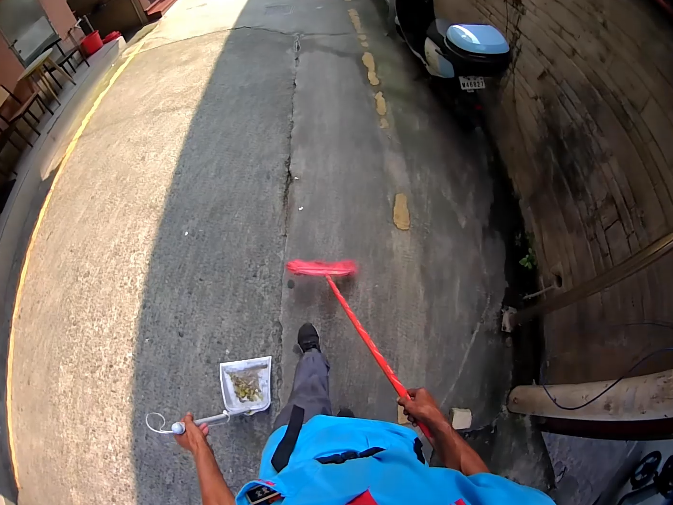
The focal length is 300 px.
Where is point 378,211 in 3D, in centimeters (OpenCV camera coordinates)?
(23.9, -23.2, 165.0)

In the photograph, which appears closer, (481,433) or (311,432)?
(311,432)

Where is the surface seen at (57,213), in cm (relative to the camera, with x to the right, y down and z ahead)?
(-230.4, -33.4, 160.6)

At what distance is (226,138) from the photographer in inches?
72.52

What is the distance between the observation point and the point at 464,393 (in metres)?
1.252

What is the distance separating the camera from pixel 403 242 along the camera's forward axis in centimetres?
158.7

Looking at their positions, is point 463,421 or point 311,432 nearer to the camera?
point 311,432

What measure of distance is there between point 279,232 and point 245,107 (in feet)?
3.725

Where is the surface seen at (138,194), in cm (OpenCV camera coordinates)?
(-135.8, -40.8, 167.8)

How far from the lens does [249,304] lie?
1441 mm

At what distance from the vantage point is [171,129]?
1907 mm

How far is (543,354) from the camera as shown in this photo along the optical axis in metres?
1.227

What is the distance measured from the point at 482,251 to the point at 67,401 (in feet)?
9.018

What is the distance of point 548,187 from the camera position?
1234mm

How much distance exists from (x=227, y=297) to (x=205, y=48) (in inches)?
108.47

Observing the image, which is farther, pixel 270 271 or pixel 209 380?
pixel 270 271

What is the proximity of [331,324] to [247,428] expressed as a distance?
2.202 ft

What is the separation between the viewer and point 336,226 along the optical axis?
63.72 inches

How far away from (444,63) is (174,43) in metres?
3.018

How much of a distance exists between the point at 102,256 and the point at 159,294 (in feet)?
1.940

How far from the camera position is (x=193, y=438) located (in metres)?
0.488
